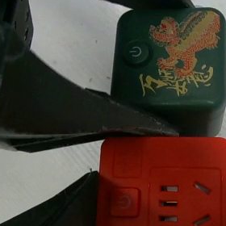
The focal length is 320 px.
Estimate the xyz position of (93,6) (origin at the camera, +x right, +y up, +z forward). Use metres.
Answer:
(-0.015, 0.090, 0.284)

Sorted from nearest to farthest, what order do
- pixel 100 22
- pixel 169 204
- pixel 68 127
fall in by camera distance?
pixel 68 127 → pixel 169 204 → pixel 100 22

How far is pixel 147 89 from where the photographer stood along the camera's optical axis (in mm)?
150

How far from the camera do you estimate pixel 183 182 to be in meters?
0.129

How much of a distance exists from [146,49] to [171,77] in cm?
1.8

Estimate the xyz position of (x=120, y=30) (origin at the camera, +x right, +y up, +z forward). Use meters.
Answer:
(0.004, 0.041, 0.164)

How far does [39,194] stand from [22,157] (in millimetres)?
36

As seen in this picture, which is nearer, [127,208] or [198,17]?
[127,208]

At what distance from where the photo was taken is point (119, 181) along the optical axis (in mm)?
136

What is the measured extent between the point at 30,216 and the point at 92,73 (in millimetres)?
191

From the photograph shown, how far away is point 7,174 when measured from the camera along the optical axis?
289mm

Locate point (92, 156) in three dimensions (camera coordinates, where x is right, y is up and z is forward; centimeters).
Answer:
(-1.6, -3.6, 26.9)

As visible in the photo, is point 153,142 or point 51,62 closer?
point 153,142

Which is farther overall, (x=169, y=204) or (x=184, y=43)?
(x=184, y=43)

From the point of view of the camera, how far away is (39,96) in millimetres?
84

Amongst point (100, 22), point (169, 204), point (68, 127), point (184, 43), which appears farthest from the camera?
point (100, 22)

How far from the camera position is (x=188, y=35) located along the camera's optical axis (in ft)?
0.499

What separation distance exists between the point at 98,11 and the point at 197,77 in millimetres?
162

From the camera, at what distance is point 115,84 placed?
0.156 metres

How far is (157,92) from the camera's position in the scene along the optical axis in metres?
0.148

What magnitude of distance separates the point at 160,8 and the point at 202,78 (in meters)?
0.046

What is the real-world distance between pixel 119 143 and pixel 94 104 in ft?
0.112

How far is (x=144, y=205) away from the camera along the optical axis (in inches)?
5.15
